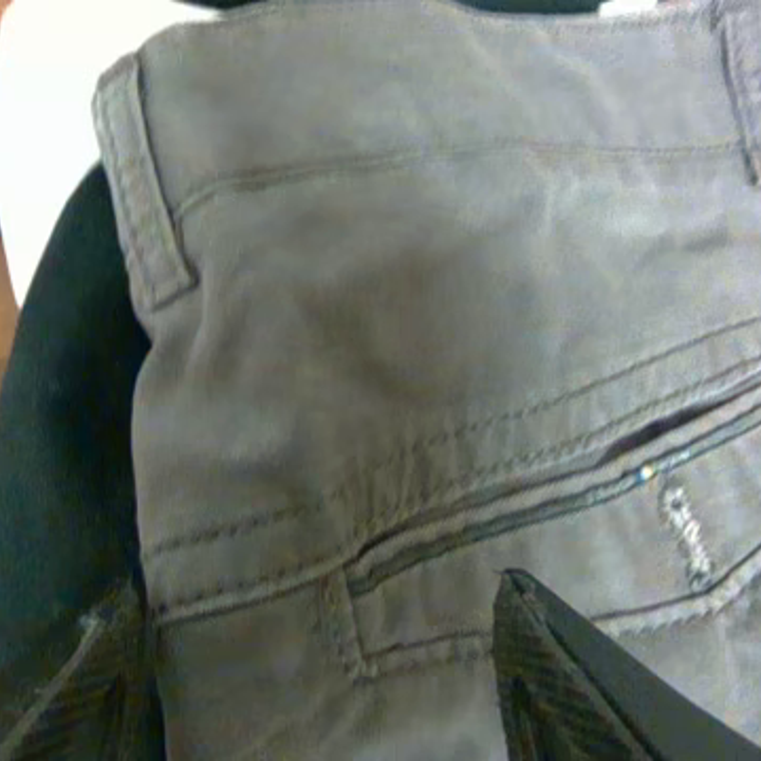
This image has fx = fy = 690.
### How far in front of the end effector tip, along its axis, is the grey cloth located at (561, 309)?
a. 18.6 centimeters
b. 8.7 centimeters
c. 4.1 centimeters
b

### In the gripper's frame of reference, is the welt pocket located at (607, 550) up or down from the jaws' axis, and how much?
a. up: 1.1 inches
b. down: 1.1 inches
b

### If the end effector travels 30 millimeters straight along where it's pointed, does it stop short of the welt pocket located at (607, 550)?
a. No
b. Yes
b

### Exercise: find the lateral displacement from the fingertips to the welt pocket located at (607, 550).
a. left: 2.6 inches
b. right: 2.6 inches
b

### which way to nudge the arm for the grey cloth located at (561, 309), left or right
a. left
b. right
b

